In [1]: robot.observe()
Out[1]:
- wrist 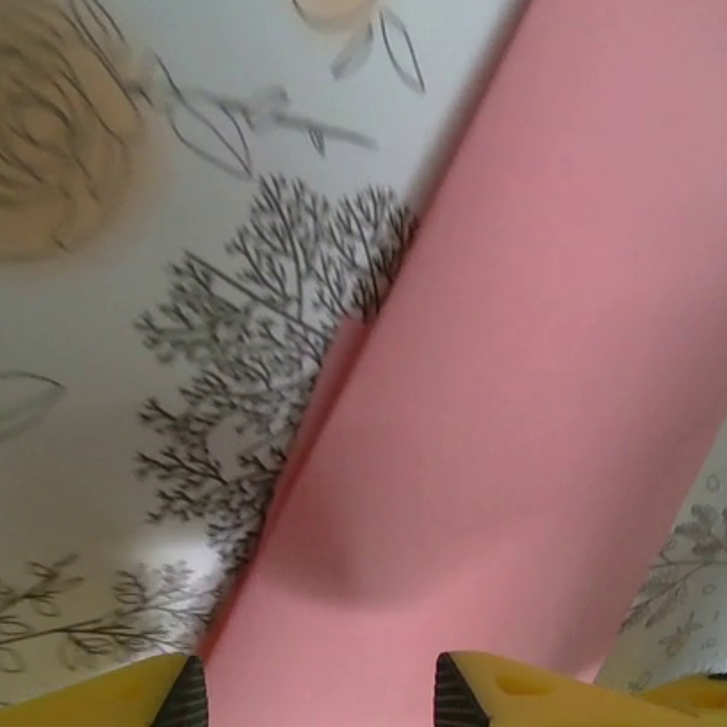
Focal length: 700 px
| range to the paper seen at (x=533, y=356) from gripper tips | 6 centimeters |
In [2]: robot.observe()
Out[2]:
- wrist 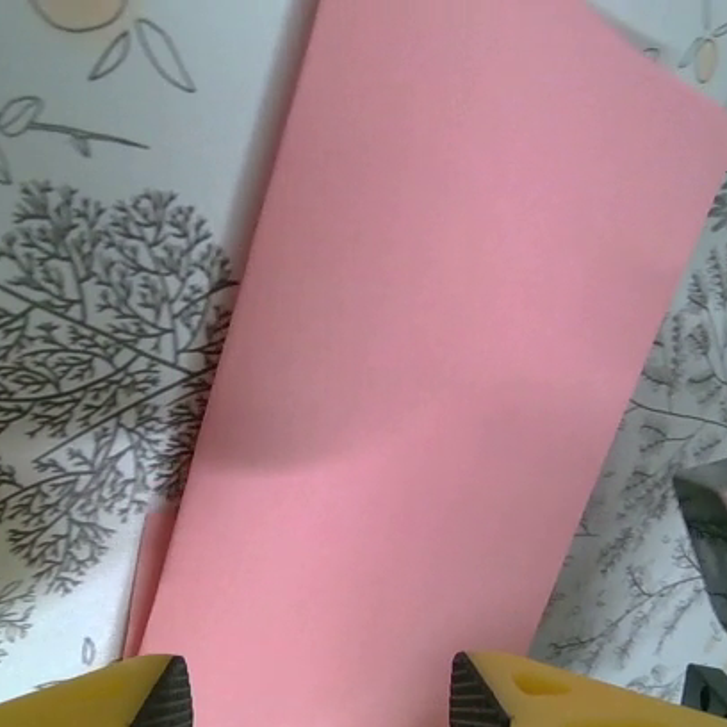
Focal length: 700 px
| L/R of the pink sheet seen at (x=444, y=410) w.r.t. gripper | right |
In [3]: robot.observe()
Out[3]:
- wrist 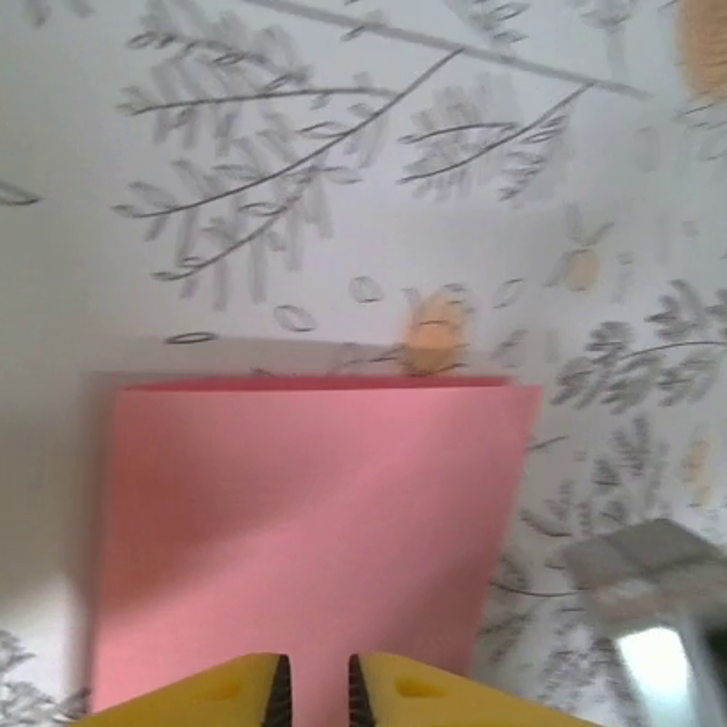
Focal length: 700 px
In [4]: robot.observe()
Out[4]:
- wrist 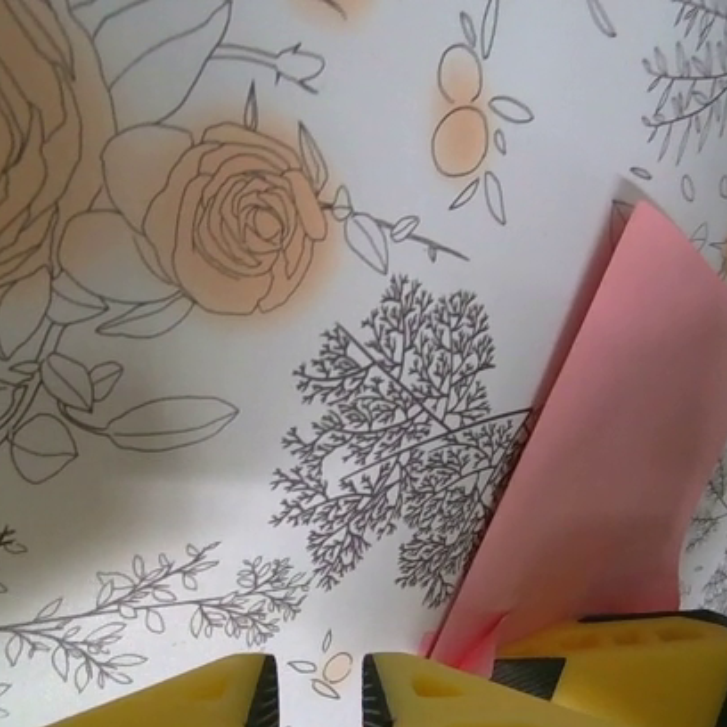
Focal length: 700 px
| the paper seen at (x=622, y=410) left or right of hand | right |
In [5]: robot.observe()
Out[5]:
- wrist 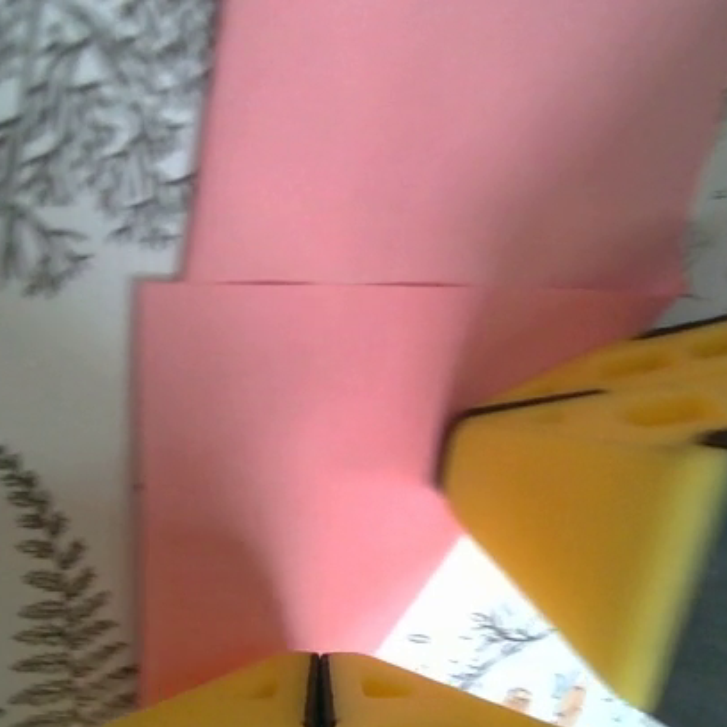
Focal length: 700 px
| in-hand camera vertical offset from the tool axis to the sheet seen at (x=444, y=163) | up by 6 centimeters |
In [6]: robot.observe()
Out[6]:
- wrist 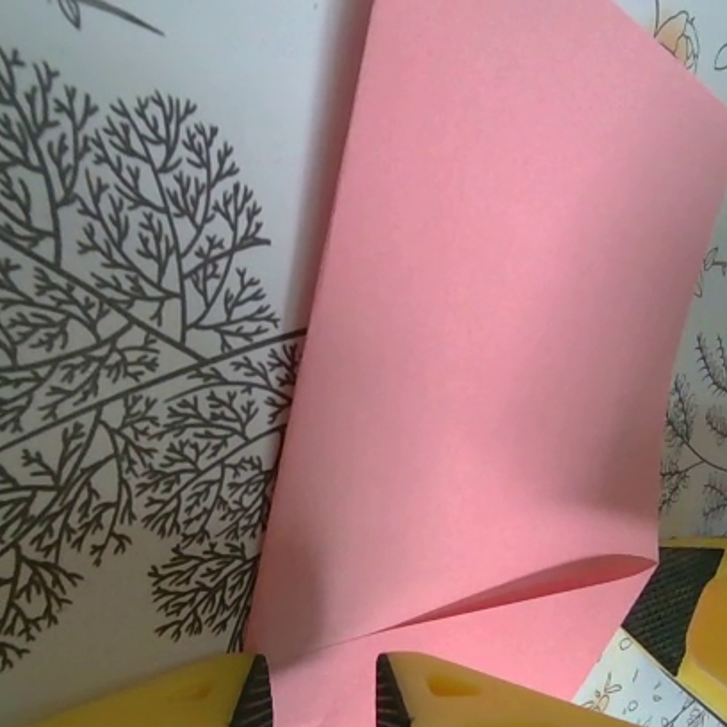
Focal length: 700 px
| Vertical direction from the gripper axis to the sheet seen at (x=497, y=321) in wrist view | up |
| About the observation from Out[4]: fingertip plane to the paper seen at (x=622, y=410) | 8 centimeters |
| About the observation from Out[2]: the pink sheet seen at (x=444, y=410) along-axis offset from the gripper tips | 6 centimeters |
